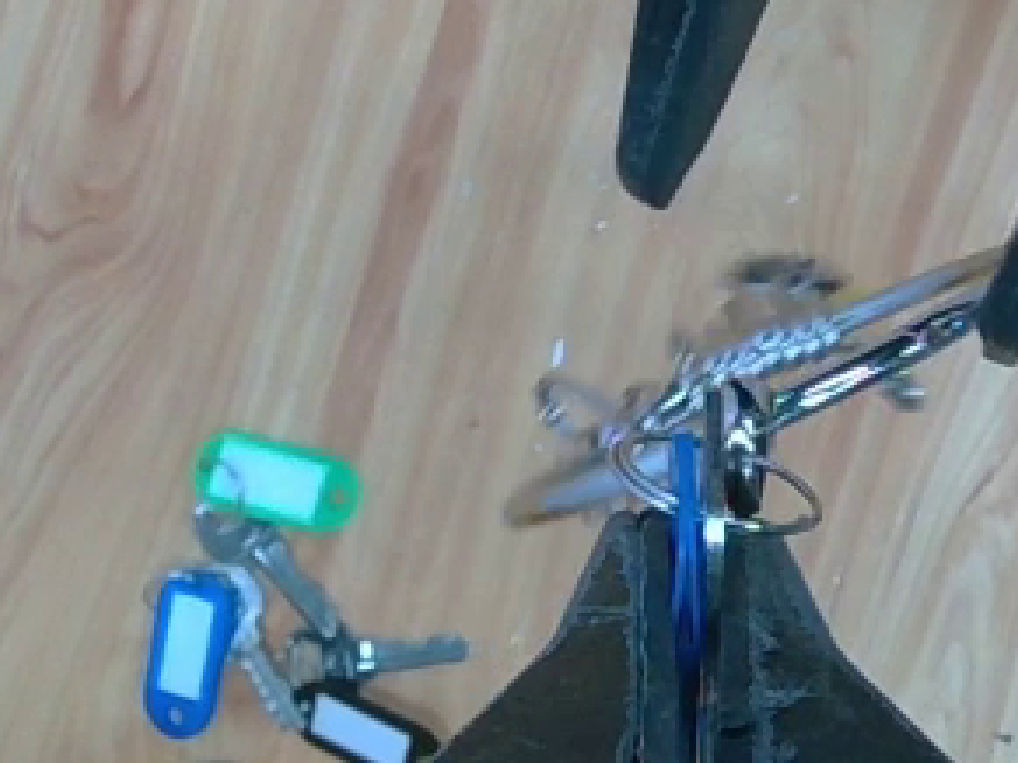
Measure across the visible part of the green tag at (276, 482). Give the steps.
True size ≈ 4.8 cm
Opposite edges: (196, 462), (359, 503)
Apparent size = √((359 - 196)² + (503 - 462)²) = 168 px
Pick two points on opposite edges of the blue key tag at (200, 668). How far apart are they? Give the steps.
True size ≈ 4.7 cm
Opposite edges: (195, 731), (209, 567)
Apparent size = √((209 - 195)² + (731 - 567)²) = 165 px
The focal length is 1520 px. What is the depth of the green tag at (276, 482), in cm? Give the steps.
Distance = focal length · true size / apparent size = 1520 · 4.8 / 168 = 43.4 cm
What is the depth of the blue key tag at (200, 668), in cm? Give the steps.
Distance = focal length · true size / apparent size = 1520 · 4.7 / 165 = 43.3 cm
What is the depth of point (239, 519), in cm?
43.0
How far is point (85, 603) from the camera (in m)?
0.434
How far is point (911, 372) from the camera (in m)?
0.415
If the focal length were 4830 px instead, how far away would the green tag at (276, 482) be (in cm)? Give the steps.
Distance = focal length · true size / apparent size = 4830 · 4.8 / 168 = 138.0 cm
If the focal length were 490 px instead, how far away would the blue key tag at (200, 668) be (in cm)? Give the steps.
Distance = focal length · true size / apparent size = 490 · 4.7 / 165 = 14.0 cm
